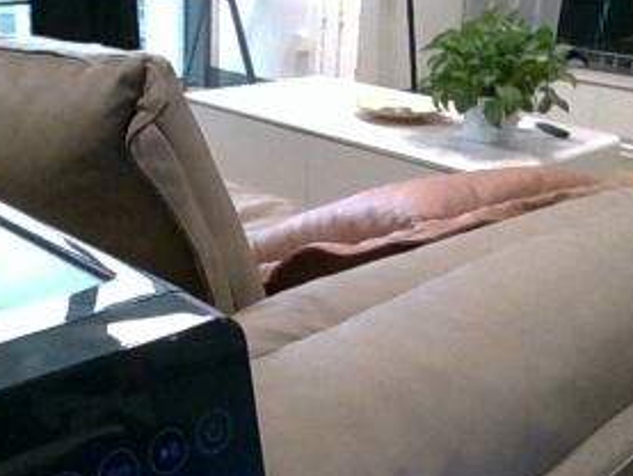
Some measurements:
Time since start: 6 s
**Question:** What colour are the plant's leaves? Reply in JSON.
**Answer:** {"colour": "green"}

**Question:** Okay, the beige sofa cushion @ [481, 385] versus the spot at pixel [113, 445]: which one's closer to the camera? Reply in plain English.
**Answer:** The spot at pixel [113, 445] is nearer.

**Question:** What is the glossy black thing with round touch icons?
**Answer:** It looks like an electronic device with touch buttons.

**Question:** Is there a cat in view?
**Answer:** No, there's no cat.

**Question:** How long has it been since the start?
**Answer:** It has been 6 seconds since the start.

